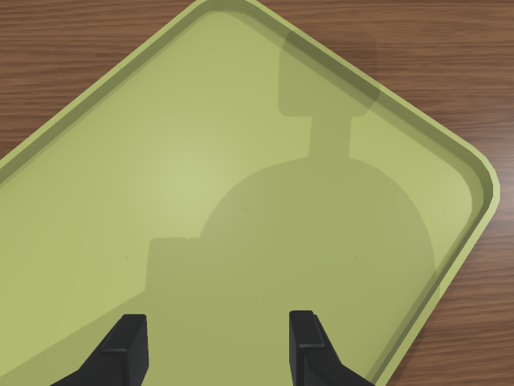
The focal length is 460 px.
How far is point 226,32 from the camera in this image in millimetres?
280

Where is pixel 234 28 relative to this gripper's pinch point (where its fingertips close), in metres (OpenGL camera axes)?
(-0.002, 0.144, -0.147)

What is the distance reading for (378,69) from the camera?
0.919ft

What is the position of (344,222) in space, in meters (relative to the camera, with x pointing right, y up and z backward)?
(0.045, -0.015, -0.236)

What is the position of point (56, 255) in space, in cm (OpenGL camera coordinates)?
(-9.6, -3.0, -21.9)

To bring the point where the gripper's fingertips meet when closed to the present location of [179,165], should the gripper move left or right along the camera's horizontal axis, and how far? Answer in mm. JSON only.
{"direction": "left", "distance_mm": 30}

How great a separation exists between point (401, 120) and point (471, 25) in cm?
9.6

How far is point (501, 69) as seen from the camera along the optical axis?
0.29 m

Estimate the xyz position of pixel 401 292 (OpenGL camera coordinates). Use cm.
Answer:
(7.1, -4.9, -22.4)

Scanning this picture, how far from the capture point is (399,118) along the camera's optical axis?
0.865 ft

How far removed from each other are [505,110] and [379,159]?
90mm

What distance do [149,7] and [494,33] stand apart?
0.22m

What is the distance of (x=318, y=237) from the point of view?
0.23 metres

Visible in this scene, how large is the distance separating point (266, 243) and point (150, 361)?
3.01 inches

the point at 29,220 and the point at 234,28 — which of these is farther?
the point at 234,28

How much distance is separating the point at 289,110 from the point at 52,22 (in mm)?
154

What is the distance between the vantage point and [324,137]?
255 millimetres

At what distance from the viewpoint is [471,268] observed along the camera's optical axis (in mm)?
234

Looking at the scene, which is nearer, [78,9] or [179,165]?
[179,165]

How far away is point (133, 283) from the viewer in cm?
21.7

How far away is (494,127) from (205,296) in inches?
7.66

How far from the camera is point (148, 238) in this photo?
226mm

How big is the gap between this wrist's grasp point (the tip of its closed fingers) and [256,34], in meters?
0.20
